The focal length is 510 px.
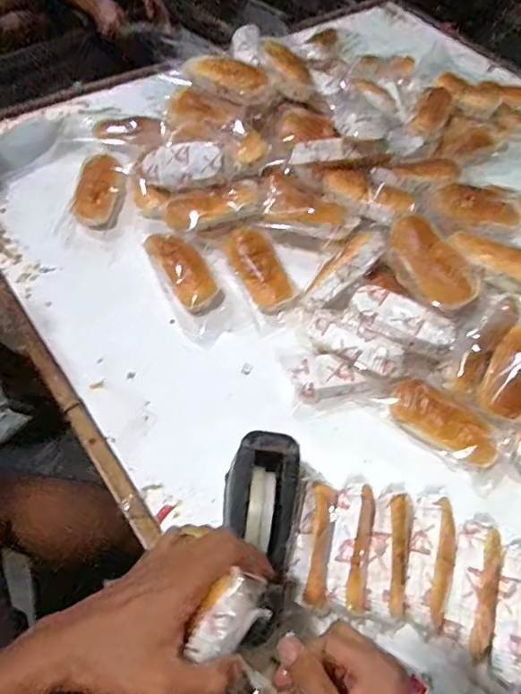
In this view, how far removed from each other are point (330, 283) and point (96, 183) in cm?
42.6

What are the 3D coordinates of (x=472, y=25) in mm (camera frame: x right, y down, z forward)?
(587, -892, 1413)

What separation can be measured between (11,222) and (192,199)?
0.305 m

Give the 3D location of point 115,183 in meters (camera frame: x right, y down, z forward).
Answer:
(-0.240, -0.270, 0.841)

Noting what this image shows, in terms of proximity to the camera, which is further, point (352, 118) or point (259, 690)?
point (352, 118)

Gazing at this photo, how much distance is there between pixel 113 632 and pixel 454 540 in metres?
0.396

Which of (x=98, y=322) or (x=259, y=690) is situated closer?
(x=259, y=690)

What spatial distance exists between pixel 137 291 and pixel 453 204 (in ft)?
1.604

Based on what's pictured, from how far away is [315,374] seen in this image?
686 millimetres

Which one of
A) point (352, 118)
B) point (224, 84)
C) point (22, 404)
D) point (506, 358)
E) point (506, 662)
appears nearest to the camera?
point (506, 662)

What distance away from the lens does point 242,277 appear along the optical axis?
2.526 feet

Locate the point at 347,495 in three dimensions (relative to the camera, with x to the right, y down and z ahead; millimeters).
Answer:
(100, 170, 586)

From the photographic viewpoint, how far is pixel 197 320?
29.64 inches

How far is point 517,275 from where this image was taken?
662 millimetres

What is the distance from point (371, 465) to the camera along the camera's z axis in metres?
0.647

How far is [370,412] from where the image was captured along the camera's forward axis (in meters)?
0.675

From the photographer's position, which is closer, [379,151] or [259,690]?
[259,690]

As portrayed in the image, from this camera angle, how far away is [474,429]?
64.8cm

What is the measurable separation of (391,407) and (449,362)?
0.095m

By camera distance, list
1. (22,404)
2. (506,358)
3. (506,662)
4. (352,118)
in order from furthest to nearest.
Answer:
(22,404), (352,118), (506,358), (506,662)

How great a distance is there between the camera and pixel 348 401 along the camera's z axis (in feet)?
2.243

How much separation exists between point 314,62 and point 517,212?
50.0cm

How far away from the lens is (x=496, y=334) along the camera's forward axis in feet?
2.211
